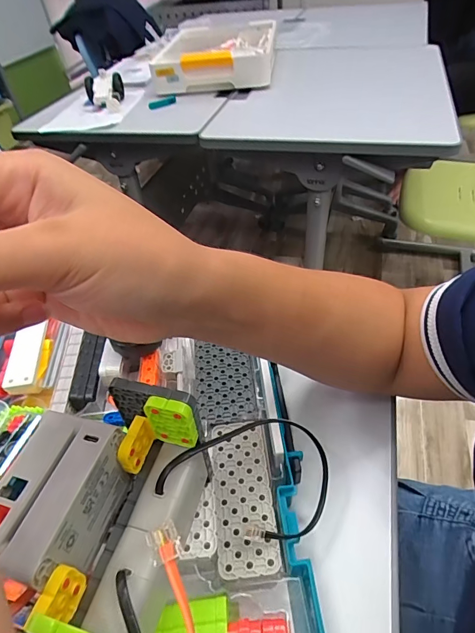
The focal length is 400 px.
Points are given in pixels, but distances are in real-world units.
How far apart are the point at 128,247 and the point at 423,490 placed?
467 millimetres

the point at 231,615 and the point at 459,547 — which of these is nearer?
the point at 231,615

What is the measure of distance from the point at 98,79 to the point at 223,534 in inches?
41.79

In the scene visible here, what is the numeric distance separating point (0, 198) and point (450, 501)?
1.635 feet

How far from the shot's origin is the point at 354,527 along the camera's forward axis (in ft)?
0.941

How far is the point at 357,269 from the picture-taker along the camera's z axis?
1.448 m

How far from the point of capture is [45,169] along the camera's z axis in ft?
0.491

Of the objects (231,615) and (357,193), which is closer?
(231,615)

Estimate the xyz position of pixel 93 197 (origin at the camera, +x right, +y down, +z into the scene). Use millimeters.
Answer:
(-55, -46, 153)

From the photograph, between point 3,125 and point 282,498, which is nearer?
point 282,498

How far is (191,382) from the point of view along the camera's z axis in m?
0.347

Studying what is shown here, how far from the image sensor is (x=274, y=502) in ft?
0.864

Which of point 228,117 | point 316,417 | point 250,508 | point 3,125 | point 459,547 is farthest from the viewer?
point 3,125

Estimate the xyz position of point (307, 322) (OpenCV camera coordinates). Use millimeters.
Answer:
(42, 3, 238)

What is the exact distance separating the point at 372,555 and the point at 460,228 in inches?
34.23

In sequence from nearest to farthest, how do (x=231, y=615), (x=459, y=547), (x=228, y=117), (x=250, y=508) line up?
(x=231, y=615) → (x=250, y=508) → (x=459, y=547) → (x=228, y=117)

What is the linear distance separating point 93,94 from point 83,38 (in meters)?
0.695

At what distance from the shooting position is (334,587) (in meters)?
0.260

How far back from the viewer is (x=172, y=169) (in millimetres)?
1248

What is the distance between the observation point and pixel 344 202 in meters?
1.397

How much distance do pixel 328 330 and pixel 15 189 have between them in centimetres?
18.4

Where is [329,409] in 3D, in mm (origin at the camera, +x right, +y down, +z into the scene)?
(80, 81, 346)

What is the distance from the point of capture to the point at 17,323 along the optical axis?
0.537 feet
